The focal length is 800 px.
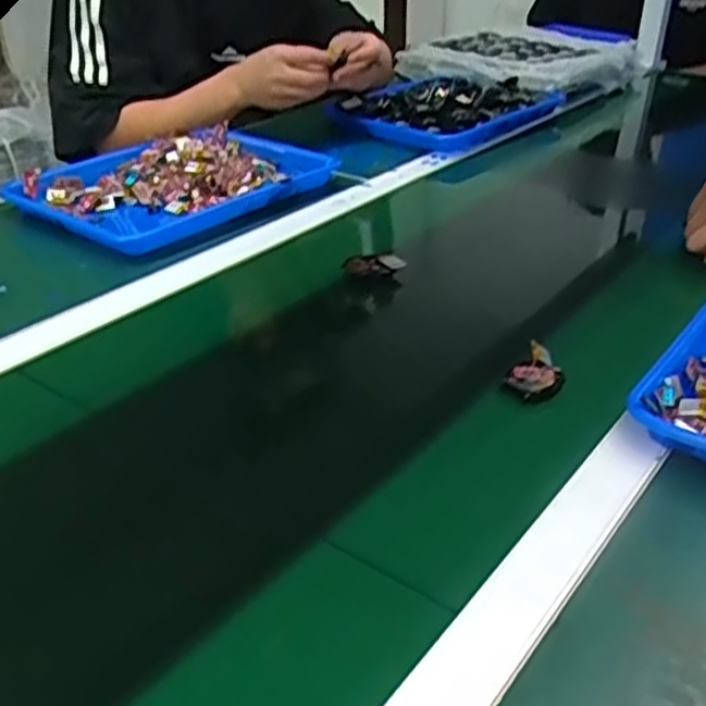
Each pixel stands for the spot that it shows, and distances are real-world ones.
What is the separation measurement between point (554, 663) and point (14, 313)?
55.2cm

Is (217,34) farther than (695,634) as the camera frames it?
Yes

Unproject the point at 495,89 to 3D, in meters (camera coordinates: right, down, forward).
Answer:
(0.212, -0.390, 1.194)

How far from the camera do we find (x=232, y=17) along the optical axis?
120.8 cm

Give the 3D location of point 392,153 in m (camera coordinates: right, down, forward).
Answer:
(0.053, -0.266, 1.074)

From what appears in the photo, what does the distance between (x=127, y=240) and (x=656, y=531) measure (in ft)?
1.843

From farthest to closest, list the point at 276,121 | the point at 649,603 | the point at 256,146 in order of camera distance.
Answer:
the point at 276,121
the point at 256,146
the point at 649,603

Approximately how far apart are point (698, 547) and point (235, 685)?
11.11 inches

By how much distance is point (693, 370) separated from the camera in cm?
58.4

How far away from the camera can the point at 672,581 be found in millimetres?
440

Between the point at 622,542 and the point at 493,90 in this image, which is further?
the point at 493,90

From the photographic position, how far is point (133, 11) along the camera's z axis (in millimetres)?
1077

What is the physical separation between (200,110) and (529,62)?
0.569 metres

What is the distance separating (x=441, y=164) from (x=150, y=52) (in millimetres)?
429

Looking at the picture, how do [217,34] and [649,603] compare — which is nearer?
[649,603]

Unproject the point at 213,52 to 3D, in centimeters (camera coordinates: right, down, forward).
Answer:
(-20.5, -44.2, 119.5)

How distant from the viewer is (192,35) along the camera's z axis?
115.8 cm

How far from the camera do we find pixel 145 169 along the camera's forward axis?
0.937 metres

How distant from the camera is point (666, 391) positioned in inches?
21.81

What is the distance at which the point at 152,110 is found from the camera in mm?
1121

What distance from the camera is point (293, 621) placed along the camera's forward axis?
453 millimetres

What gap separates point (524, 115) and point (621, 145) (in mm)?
555

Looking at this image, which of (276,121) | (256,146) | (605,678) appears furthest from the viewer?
(276,121)
